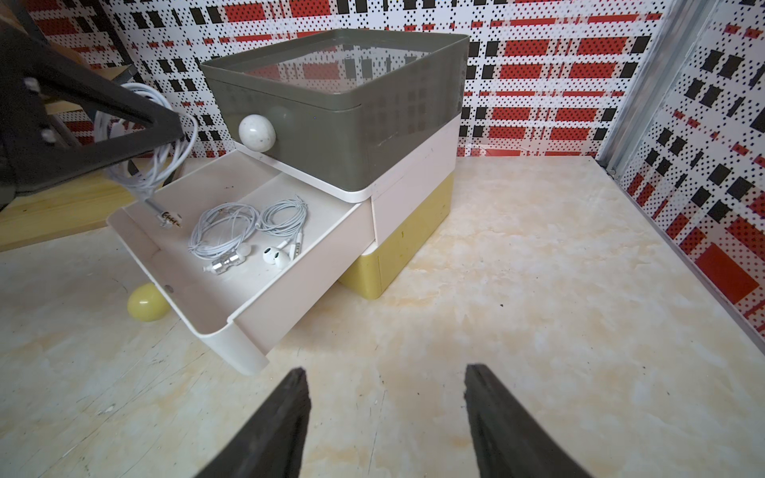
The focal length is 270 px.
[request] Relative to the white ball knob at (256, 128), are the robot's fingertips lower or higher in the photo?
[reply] Lower
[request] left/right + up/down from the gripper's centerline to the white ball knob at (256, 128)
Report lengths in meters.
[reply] Left: 0.110 meters, up: 0.062 meters
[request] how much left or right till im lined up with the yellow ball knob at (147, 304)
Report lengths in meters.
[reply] Left: 0.185 meters
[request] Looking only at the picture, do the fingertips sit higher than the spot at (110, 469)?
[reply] Yes
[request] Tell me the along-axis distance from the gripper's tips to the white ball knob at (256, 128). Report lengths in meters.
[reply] 0.173 meters
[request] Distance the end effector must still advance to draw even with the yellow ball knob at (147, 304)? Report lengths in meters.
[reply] 0.098 meters
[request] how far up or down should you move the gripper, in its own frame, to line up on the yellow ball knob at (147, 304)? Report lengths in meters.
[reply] Down: 0.049 meters
